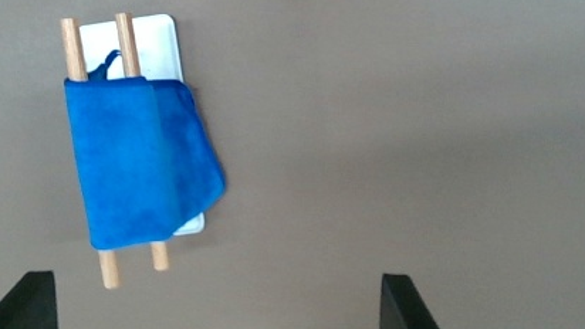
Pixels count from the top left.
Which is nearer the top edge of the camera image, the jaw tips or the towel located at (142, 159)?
the towel located at (142, 159)
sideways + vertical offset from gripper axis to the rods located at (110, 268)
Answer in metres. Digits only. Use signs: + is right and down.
(-0.124, 0.126)
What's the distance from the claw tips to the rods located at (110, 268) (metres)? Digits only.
0.381
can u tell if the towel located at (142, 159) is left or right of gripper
left
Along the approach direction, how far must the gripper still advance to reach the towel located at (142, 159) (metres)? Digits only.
0.328
